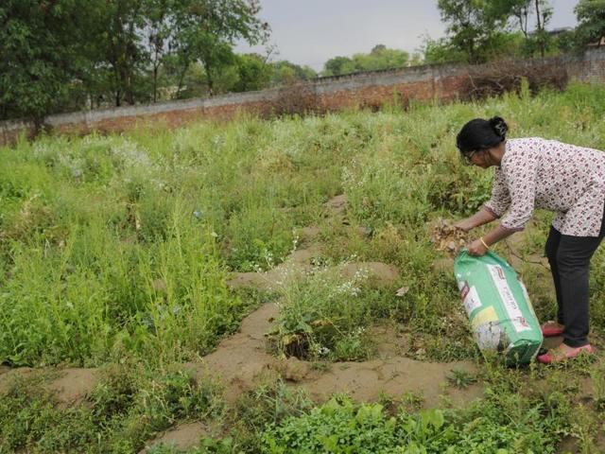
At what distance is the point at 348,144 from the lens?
7715mm

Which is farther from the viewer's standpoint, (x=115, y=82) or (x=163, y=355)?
(x=115, y=82)

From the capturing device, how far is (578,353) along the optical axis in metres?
2.92

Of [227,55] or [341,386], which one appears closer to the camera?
[341,386]

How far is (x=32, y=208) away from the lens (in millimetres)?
5691

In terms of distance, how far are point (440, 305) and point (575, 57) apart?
485 inches

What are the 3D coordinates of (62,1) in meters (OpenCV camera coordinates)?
(-8.15, -7.67, 17.08)

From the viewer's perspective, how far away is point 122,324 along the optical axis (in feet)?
12.5

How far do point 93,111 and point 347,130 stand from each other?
1073cm

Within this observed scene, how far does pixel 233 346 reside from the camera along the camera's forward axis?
3.43m

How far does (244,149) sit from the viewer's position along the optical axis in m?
8.11

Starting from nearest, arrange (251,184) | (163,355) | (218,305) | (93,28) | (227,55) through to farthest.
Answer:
1. (163,355)
2. (218,305)
3. (251,184)
4. (93,28)
5. (227,55)

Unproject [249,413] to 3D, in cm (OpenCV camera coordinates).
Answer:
(-30, 103, 278)

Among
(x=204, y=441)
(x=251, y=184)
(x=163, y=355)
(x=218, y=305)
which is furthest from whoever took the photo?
(x=251, y=184)

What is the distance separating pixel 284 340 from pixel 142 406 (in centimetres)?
93

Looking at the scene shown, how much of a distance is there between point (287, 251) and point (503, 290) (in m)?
2.26

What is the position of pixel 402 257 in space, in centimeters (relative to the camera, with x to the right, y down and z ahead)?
(85, 26, 427)

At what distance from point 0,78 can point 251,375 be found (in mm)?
17664

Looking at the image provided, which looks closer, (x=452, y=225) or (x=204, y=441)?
(x=204, y=441)

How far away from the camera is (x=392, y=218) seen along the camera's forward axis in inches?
197

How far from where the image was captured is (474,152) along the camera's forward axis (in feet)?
9.47

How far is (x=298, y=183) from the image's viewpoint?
20.9 ft

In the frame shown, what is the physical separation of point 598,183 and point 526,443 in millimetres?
1446
